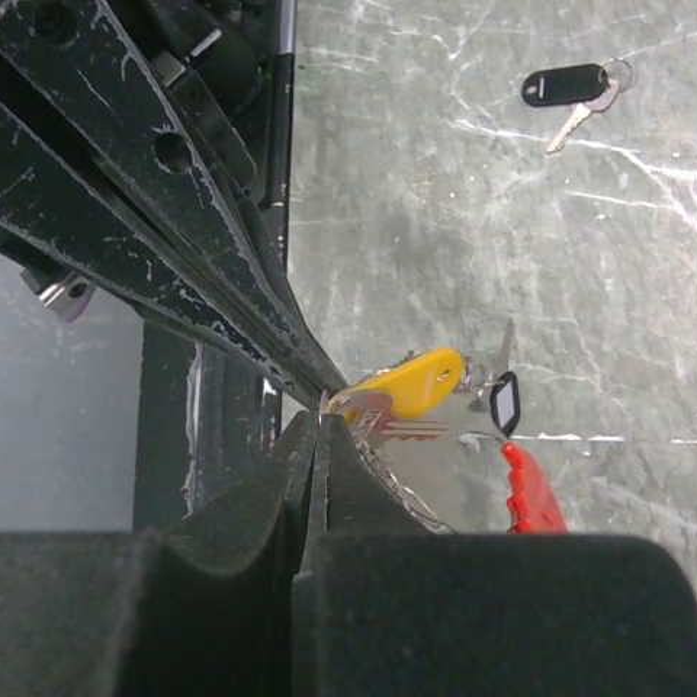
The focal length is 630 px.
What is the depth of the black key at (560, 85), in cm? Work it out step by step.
Actual span ≈ 4.9 cm
Edges: (521, 91), (607, 80)
Apparent span = √((607 - 521)² + (91 - 80)²) = 87 px
Distance = focal length · actual span / apparent span = 630 · 4.9 / 87 = 35.5 cm
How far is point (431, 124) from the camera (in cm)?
41.0
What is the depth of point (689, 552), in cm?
32.0
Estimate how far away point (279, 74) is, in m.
0.461
